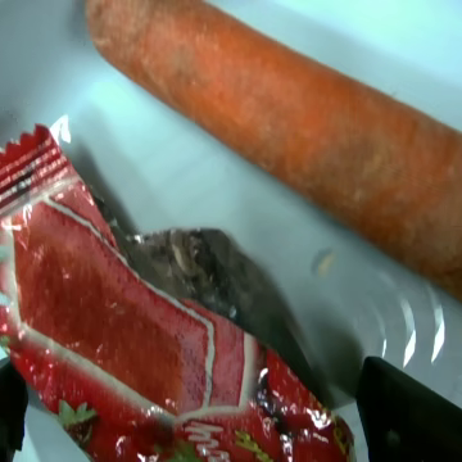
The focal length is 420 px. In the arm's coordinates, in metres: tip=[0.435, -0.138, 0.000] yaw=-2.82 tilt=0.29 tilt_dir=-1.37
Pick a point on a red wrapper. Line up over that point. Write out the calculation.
Red wrapper: pixel (119, 320)
Going straight down, the gripper lands at: (191, 379)
Error right in the picture: about -0.014 m
Error up in the picture: about 0.019 m
Picture right, in the arm's axes = (cos(yaw), sin(yaw)) = (cos(-2.82), sin(-2.82)) = (-0.949, -0.316)
Picture up, in the arm's axes = (-sin(yaw), cos(yaw)) = (0.316, -0.949)
Move = error right * picture right + error up * picture up = -0.014 * (-0.949, -0.316) + 0.019 * (0.316, -0.949) = (0.019, -0.014) m
Target = tip + move = (0.435, -0.138) + (0.019, -0.014) = (0.454, -0.152) m
Distance to move = sqrt(0.019^2 + (-0.014)^2) = 0.024 m
Already lined up (within 0.02 m)? 0.024 >= 0.02, so no
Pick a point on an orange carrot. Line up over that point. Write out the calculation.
Orange carrot: pixel (363, 167)
Going straight down, the gripper lands at: (191, 379)
Error right in the picture: about 0.027 m
Error up in the picture: about 0.049 m
Picture right, in the arm's axes = (cos(yaw), sin(yaw)) = (cos(-2.82), sin(-2.82)) = (-0.949, -0.316)
Picture up, in the arm's axes = (-sin(yaw), cos(yaw)) = (0.316, -0.949)
Move = error right * picture right + error up * picture up = 0.027 * (-0.949, -0.316) + 0.049 * (0.316, -0.949) = (-0.010, -0.055) m
Target = tip + move = (0.435, -0.138) + (-0.010, -0.055) = (0.425, -0.193) m
Distance to move = sqrt((-0.010)^2 + (-0.055)^2) = 0.056 m
Already lined up (within 0.02 m)? 0.056 >= 0.02, so no
